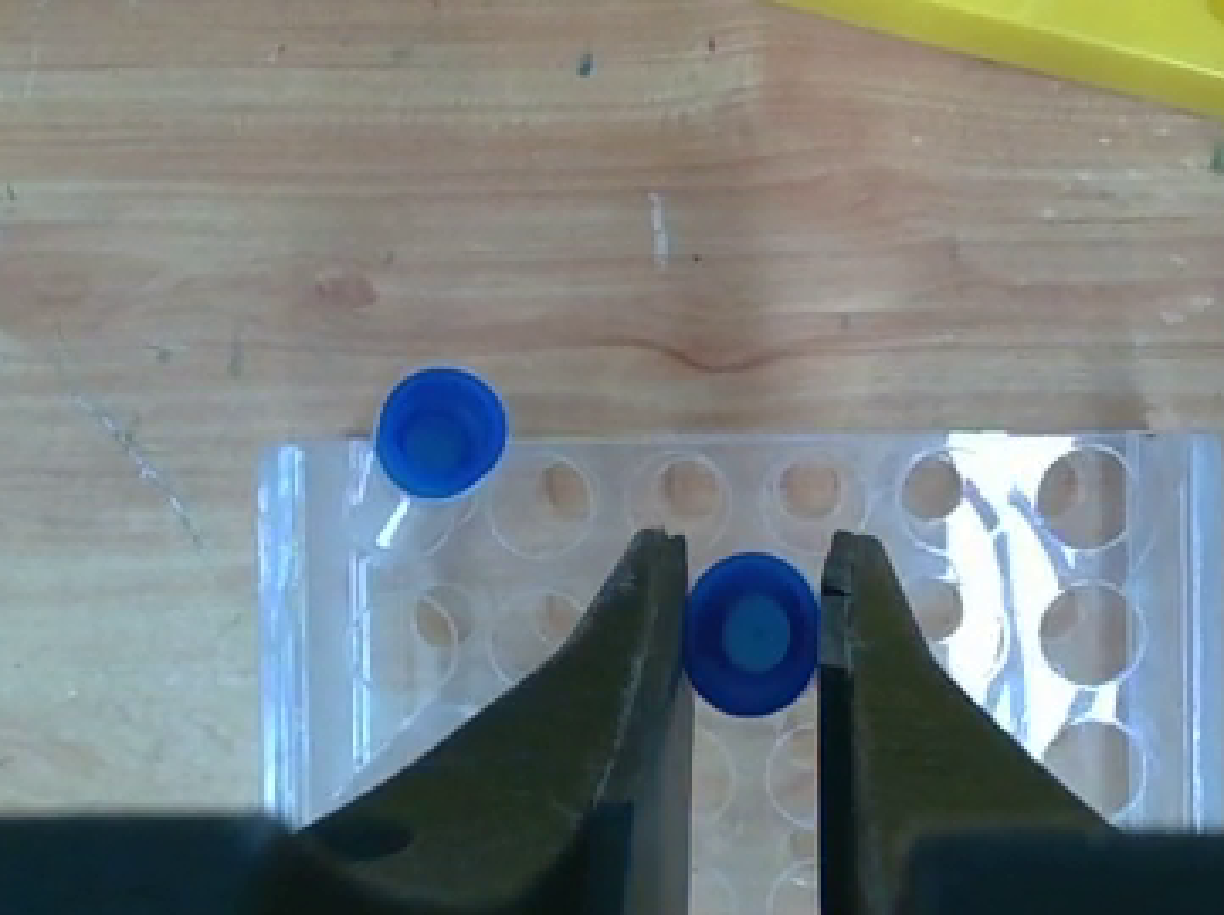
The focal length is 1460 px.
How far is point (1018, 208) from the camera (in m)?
0.236
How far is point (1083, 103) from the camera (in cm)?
23.7
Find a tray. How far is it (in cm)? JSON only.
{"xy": [1103, 601], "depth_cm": 23.5}
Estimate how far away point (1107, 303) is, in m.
0.236
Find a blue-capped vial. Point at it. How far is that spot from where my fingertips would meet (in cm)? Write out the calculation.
Where the fingertips would meet: at (769, 577), depth ≈ 14.9 cm
Blue-capped vial: at (754, 642), depth ≈ 12.7 cm
Forward = object depth − fingertip depth = 12.7 − 14.9 = -2.2 cm
Right of the fingertips ≈ 0.0 cm
Down from the fingertips ≈ 0.3 cm
Straight-line distance = √(forward² + right² + down²) = √((-2.2)² + 0.0² + 0.3²) = 2.2 cm
